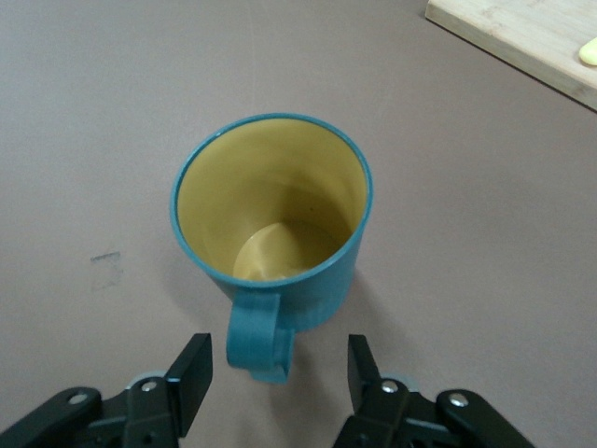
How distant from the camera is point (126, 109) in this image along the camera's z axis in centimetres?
31.2

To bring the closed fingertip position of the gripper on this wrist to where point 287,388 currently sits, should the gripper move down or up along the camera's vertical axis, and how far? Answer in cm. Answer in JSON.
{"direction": "down", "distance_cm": 2.7}

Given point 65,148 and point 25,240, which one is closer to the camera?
point 25,240

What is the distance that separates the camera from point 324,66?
12.74 inches

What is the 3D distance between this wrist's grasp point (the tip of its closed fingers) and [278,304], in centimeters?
4.5

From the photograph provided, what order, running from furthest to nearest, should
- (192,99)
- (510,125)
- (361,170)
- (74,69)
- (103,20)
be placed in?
(103,20)
(74,69)
(192,99)
(510,125)
(361,170)

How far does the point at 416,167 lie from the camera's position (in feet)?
0.869

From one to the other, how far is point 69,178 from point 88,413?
23.3 cm

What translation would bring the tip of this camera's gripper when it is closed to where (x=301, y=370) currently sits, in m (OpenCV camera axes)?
(0.010, 0.018, 0.039)

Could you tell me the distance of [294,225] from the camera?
0.243m

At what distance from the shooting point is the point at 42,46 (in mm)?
362

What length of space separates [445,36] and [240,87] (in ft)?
0.643

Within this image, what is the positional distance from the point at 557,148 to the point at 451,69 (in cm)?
10.9

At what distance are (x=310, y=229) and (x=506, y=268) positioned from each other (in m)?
0.126

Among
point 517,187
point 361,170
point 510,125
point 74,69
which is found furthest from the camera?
point 74,69

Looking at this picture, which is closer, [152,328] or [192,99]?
[152,328]

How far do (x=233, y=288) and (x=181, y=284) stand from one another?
0.110 meters

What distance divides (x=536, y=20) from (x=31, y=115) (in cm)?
45.0

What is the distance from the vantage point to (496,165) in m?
0.262

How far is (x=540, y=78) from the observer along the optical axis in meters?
0.298

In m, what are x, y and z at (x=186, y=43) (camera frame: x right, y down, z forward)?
(-0.113, -0.181, 0.351)

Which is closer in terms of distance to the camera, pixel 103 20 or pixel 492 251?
pixel 492 251

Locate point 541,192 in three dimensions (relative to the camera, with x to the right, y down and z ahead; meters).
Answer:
(0.167, -0.024, 0.249)

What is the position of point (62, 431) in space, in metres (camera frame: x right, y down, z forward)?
(-0.062, 0.053, 0.093)

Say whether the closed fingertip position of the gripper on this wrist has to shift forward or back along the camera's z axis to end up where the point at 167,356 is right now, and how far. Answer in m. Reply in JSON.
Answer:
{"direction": "forward", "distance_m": 0.047}

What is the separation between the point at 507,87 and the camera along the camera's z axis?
29.8cm

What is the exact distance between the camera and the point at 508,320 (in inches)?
8.26
